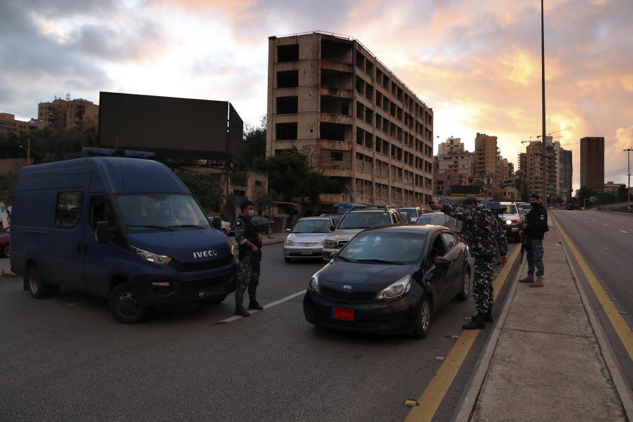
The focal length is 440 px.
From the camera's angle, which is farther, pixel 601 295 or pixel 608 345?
pixel 601 295

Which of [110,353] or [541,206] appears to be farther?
[541,206]

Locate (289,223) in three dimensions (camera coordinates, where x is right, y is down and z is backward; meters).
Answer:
(-2.67, 1.26, -43.09)

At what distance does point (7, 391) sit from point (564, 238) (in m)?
24.0

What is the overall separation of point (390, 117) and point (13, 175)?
50113 millimetres

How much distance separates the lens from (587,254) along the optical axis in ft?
51.4

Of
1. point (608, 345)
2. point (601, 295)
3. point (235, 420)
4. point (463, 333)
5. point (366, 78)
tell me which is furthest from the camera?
point (366, 78)

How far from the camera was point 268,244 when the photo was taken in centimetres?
2330

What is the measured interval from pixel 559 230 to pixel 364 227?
2034cm

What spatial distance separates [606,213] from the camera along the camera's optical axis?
72438 mm

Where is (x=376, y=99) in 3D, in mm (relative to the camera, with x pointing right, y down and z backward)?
(8317, -15578, -61500)

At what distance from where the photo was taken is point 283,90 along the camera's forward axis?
2057 inches

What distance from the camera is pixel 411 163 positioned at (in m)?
77.9

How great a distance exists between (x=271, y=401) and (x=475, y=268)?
12.8 ft

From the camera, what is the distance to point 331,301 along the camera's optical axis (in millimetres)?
5723

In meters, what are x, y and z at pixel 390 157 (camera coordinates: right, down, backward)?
(11.14, -8.07, -66.25)

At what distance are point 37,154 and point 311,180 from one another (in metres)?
54.2

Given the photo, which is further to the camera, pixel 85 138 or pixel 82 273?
pixel 85 138

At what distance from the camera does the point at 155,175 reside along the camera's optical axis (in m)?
7.91

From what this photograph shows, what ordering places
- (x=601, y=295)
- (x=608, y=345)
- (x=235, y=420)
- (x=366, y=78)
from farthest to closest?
1. (x=366, y=78)
2. (x=601, y=295)
3. (x=608, y=345)
4. (x=235, y=420)

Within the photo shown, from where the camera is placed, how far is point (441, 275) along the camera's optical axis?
6.62m

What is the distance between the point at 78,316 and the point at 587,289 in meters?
9.76

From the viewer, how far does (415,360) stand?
16.6 ft
